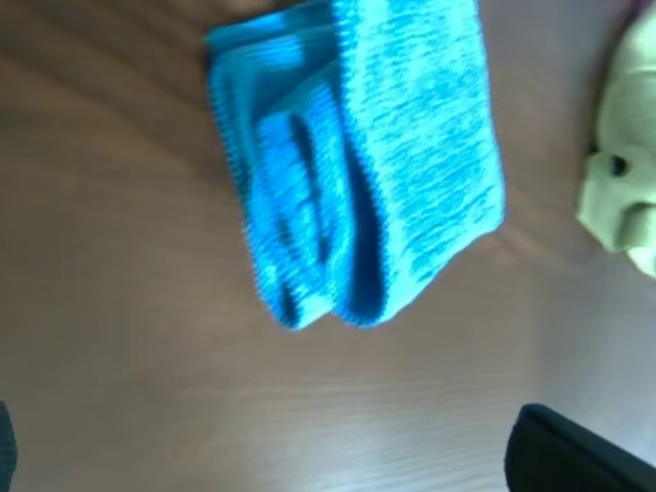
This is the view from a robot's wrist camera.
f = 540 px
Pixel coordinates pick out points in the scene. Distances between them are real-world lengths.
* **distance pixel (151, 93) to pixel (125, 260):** 2.2 in
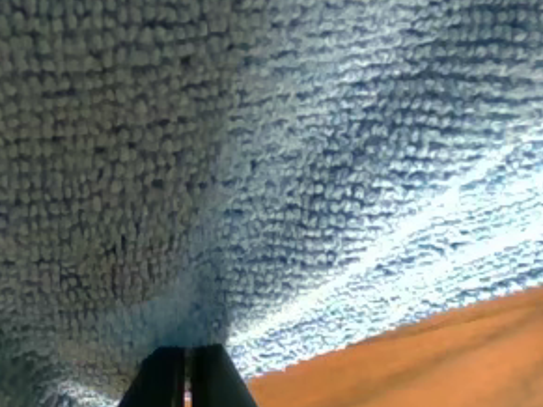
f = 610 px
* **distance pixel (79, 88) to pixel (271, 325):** 2.1 in
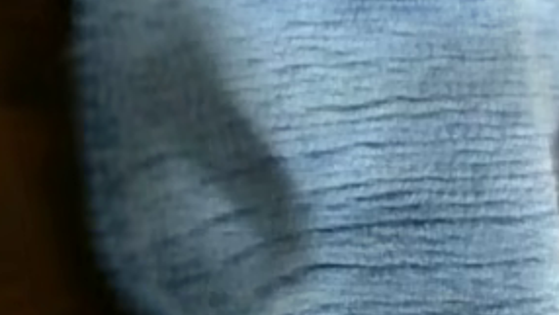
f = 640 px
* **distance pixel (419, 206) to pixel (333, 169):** 0.8 in
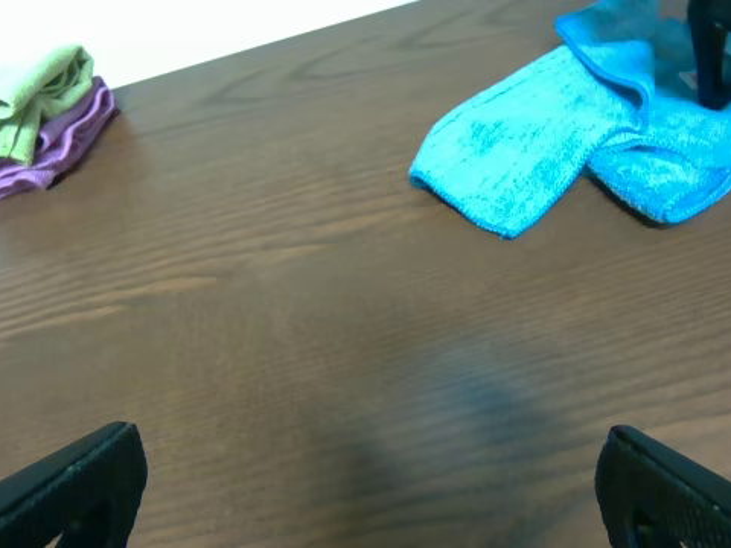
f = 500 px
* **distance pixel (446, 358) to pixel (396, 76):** 12.0 in
